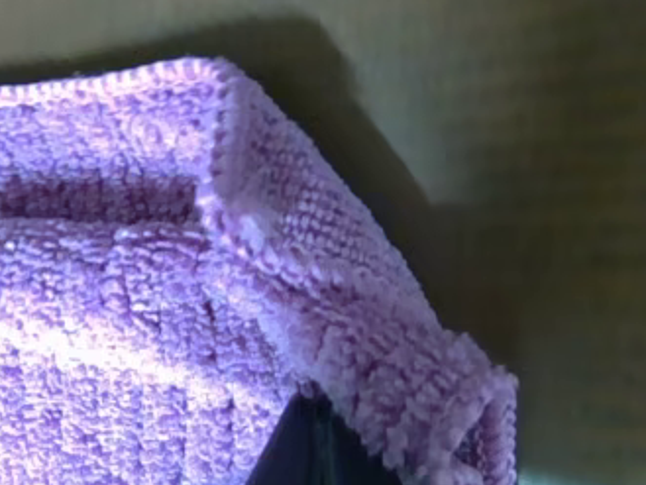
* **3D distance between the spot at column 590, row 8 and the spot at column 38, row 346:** 9.7cm
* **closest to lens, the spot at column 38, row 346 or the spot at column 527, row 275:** the spot at column 527, row 275
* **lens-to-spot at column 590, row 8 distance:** 7.5cm
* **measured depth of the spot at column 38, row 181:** 10.8cm
